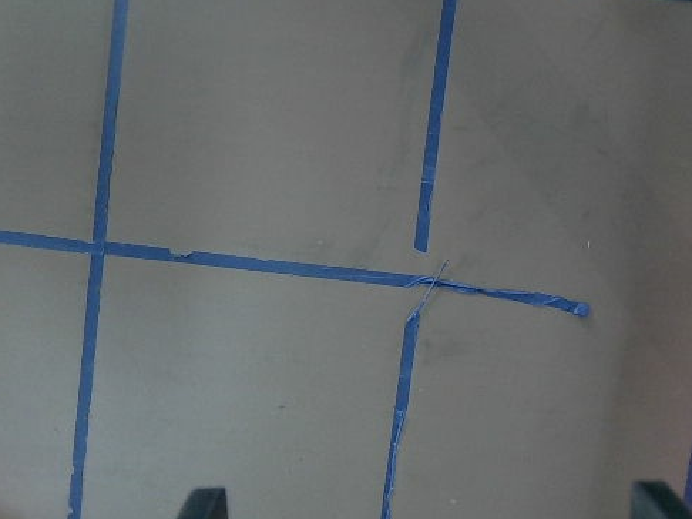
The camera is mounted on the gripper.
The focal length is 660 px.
3D dist point <43, 23> to point <430, 20>: 0.286 m
depth to point <39, 307>: 0.512 m
3D distance between point <238, 325> and point <39, 307>: 0.152 m
dist point <190, 441> to point <554, 201>: 0.334 m
camera depth of point <190, 441>: 0.515 m
